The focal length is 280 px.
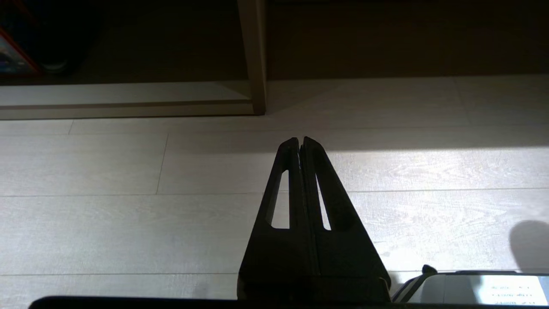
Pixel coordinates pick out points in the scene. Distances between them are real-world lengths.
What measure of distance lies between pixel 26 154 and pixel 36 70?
0.253m

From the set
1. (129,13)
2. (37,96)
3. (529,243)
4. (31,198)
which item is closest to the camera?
(529,243)

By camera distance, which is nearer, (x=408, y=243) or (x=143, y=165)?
(x=408, y=243)

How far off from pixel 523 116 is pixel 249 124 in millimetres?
806

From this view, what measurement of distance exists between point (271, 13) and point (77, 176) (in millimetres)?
846

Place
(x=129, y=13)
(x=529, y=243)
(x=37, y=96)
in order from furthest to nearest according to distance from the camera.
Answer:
1. (x=129, y=13)
2. (x=37, y=96)
3. (x=529, y=243)

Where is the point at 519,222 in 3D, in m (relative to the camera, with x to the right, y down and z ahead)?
(0.602, 0.164, 0.680)

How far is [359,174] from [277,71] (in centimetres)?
43.0

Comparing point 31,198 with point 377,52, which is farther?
point 377,52

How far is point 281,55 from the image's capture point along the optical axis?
95.3cm

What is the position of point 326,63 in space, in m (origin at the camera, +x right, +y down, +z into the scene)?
(0.171, -0.310, 0.930)

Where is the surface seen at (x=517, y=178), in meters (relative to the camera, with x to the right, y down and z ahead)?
(0.639, 0.058, 0.730)

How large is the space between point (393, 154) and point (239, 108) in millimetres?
457

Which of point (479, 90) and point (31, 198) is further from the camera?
point (479, 90)

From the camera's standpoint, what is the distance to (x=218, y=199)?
0.734 metres

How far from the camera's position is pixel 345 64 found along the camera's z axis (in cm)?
92.4

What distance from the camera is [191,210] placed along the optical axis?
0.723m

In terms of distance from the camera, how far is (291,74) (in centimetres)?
91.5

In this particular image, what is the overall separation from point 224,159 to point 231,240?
22.4cm

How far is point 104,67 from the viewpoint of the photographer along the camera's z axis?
0.858 m

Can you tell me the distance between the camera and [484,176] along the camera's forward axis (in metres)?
0.736

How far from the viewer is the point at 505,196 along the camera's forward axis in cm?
71.0

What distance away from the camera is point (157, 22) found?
0.944 metres
